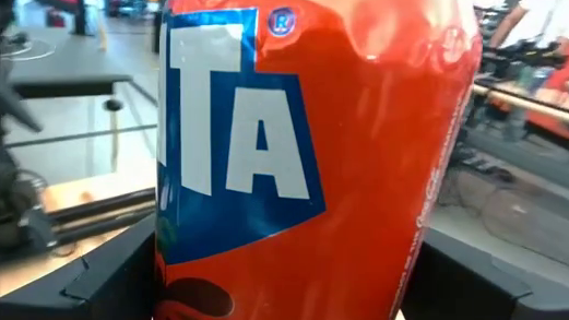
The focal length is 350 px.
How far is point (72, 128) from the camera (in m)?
2.65
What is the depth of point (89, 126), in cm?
272.8
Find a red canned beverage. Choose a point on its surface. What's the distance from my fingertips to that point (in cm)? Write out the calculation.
Where the fingertips would meet: at (277, 225), depth ~ 10.9 cm
Red canned beverage: at (320, 57), depth ~ 5.4 cm
Ahead = object depth - fingertip depth = 5.4 - 10.9 = -5.5 cm
Right of the fingertips ~ 0.1 cm
Down from the fingertips ~ -3.5 cm
Distance = sqrt(ahead**2 + right**2 + down**2) = sqrt((-5.5)**2 + 0.1**2 + (-3.5)**2) = 6.5 cm
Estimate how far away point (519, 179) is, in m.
2.68
